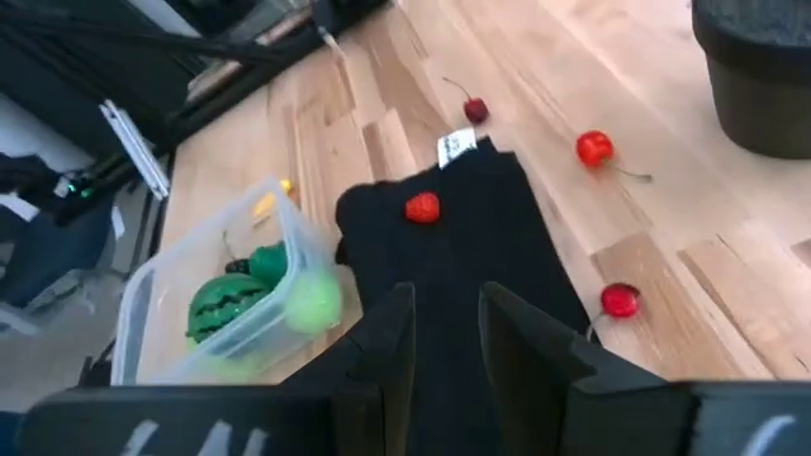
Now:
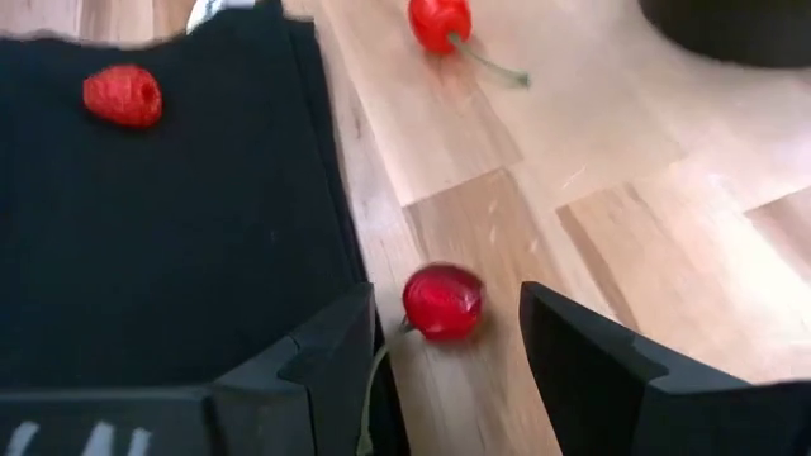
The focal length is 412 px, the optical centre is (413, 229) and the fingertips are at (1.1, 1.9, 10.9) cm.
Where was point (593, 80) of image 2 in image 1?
[693, 176]
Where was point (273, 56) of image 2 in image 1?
[497, 177]
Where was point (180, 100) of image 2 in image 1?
[448, 205]
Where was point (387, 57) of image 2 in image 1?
[562, 170]
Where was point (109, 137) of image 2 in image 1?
[419, 229]
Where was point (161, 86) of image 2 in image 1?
[439, 199]
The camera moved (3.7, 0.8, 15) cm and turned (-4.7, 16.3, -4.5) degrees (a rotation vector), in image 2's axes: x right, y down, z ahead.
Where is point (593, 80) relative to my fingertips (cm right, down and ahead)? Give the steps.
In image 1: (693, 176)
Lens distortion: small
Corrected for the turn = (693, 176) rotated by (4.7, -16.3, 4.5) degrees = (552, 166)
Parallax in y = 166 - 80 = 86 px
Pixels from centre = 166 - 229 = -63 px
Depth = (focal length * move down - pixels from centre * move ahead) / parallax = (412 * 0.8 - (-63) * 15) / 86 = (329.6 - (-945)) / 86 = 1274.6 / 86 = 14.8 cm
Right of the camera = (x - centre x) * depth / focal length = (593 - 413) * 14.8 / 412 = 6.5 cm
Down from the camera = (y - centre y) * depth / focal length = (80 - 229) * 14.8 / 412 = -5.4 cm
Offset = (right, down, depth) - fingertips = (6.5, -5.4, 14.8) - (1.1, 1.9, 10.9) = (5.4, -7.3, 3.9) cm
Between the fingers? no
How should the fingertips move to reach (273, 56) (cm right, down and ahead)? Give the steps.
In image 1: (497, 177)
Lens distortion: small
Corrected for the turn = (497, 177) rotated by (4.7, -16.3, 4.5) degrees = (384, 145)
Parallax in x = 384 - 273 = 111 px
Pixels from centre = 384 - 413 = -29 px
Depth = (focal length * move right - pixels from centre * move ahead) / parallax = (412 * 3.7 - (-29) * 15) / 111 = (1524.4 - (-435)) / 111 = 1959.4 / 111 = 17.7 cm
Right of the camera = (x - centre x) * depth / focal length = (273 - 413) * 17.7 / 412 = -6.0 cm
Down from the camera = (y - centre y) * depth / focal length = (56 - 229) * 17.7 / 412 = -7.4 cm
Offset = (right, down, depth) - fingertips = (-6.0, -7.4, 17.7) - (1.1, 1.9, 10.9) = (-7.1, -9.3, 6.8) cm
Between the fingers? no
